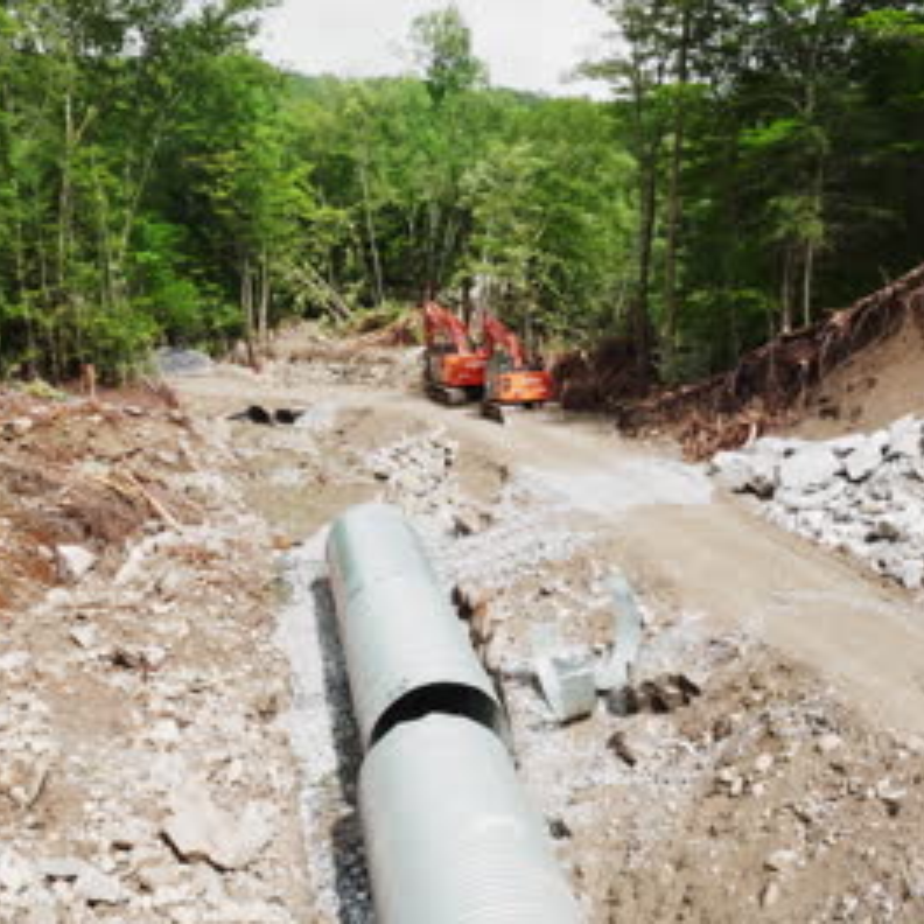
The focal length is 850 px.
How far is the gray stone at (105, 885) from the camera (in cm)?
593.4
